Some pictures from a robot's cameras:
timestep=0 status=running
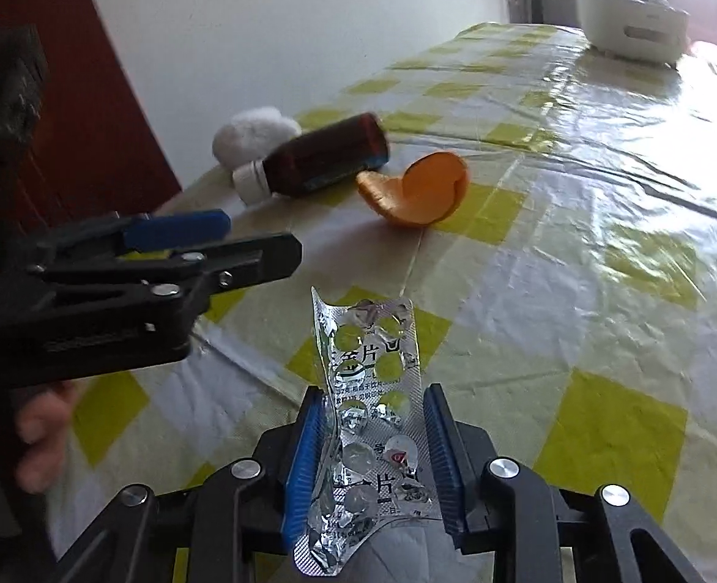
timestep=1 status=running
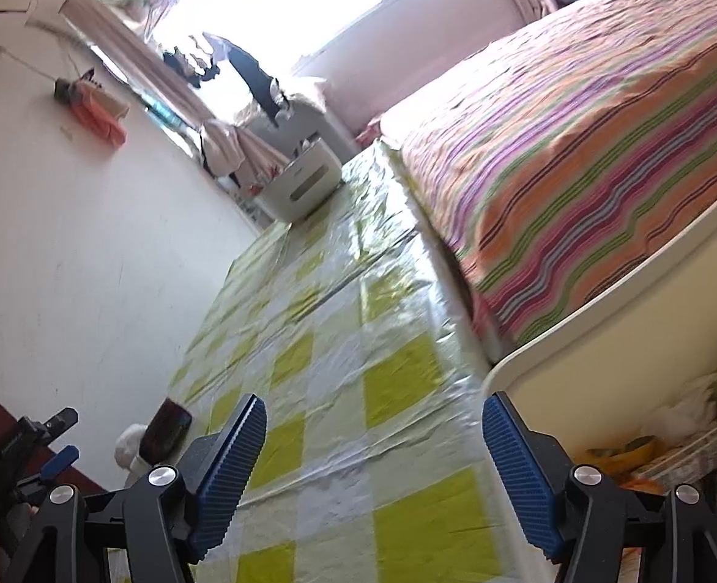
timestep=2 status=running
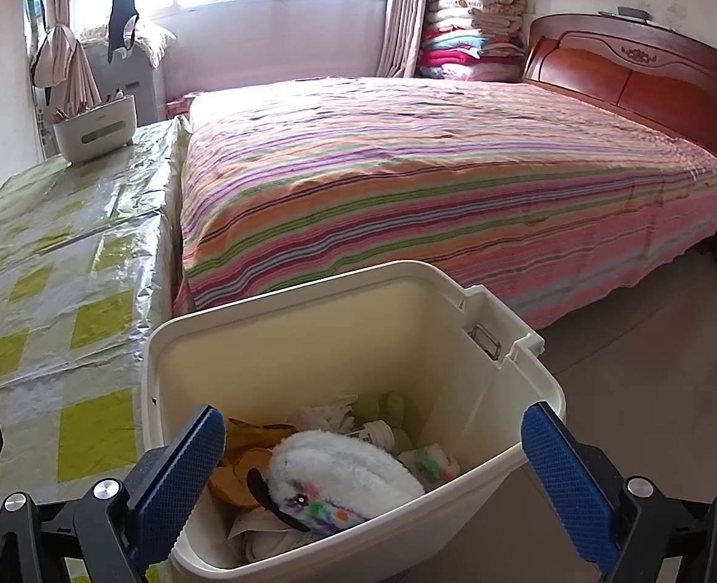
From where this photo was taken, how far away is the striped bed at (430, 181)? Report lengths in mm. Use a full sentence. The camera sees the striped bed at (430, 181) at a depth of 462 millimetres.
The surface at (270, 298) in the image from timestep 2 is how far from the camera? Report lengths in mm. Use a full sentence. The camera sees the surface at (270, 298) in the image from timestep 2 at a depth of 242 millimetres.
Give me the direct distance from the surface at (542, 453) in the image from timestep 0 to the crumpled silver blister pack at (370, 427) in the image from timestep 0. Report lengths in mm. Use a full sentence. The distance of the surface at (542, 453) in the image from timestep 0 from the crumpled silver blister pack at (370, 427) in the image from timestep 0 is about 62 millimetres.
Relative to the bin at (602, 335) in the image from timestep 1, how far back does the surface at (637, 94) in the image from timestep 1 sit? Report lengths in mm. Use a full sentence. The range offset of the surface at (637, 94) in the image from timestep 1 beyond the bin at (602, 335) in the image from timestep 1 is 110 millimetres.
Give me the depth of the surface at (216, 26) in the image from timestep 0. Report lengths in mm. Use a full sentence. In camera coordinates, the surface at (216, 26) in the image from timestep 0 has a depth of 458 millimetres.
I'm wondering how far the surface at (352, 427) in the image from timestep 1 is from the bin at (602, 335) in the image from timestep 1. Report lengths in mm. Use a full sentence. A string stretched from the bin at (602, 335) in the image from timestep 1 to the surface at (352, 427) in the image from timestep 1 would measure 154 millimetres.
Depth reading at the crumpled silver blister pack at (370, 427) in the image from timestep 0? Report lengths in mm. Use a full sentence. The crumpled silver blister pack at (370, 427) in the image from timestep 0 sits 113 millimetres from the camera.
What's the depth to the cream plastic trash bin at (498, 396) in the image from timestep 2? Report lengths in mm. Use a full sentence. In camera coordinates, the cream plastic trash bin at (498, 396) in the image from timestep 2 has a depth of 223 millimetres.
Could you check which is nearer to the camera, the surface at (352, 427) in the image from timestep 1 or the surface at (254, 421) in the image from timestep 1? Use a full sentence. For the surface at (352, 427) in the image from timestep 1 versus the surface at (254, 421) in the image from timestep 1, closer to the camera is the surface at (254, 421) in the image from timestep 1.
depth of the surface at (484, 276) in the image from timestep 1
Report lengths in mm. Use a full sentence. The surface at (484, 276) in the image from timestep 1 lies at roughly 307 millimetres from the camera.
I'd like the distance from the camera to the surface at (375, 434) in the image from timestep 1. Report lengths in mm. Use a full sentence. Seen from the camera, the surface at (375, 434) in the image from timestep 1 lies at a depth of 205 millimetres.
